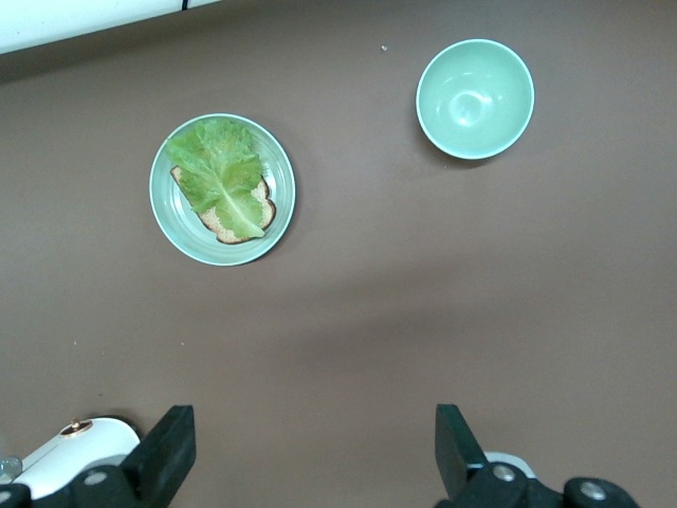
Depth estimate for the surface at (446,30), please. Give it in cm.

51.4 centimetres

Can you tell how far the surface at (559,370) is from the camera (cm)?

55.5 centimetres

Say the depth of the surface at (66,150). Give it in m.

0.578 metres

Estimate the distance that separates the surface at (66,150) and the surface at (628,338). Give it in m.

0.819 metres

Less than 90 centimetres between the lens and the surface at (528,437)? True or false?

true

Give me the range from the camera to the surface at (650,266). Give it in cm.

52.8 centimetres

